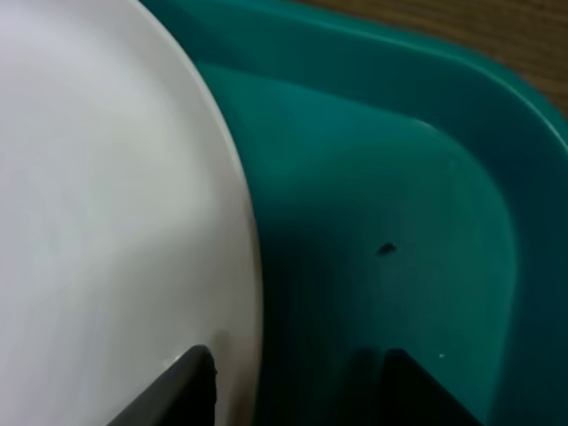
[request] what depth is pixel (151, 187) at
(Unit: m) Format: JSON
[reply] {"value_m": 0.113}
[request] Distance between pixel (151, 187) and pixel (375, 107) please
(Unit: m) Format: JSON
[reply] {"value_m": 0.060}
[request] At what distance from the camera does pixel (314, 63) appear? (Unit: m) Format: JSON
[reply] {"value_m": 0.118}
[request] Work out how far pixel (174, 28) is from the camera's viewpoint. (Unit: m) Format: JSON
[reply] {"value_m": 0.121}
